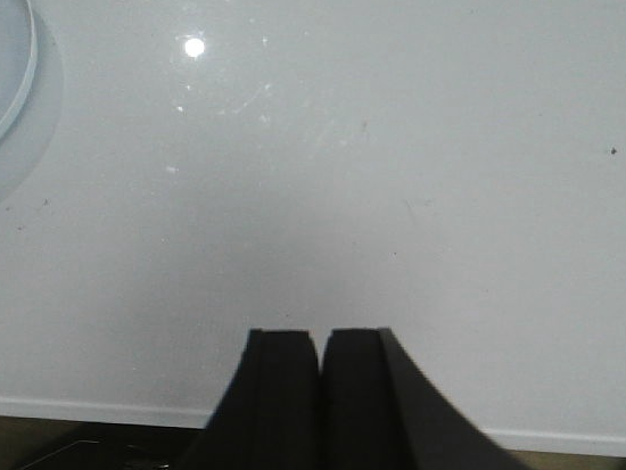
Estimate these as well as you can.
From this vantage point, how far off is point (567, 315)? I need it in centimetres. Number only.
32.0
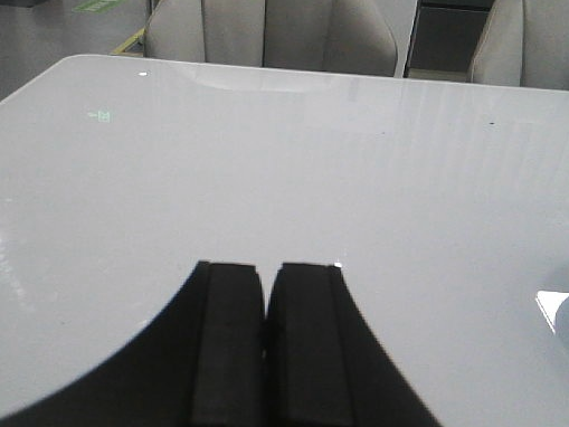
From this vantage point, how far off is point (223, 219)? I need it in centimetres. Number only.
46.5
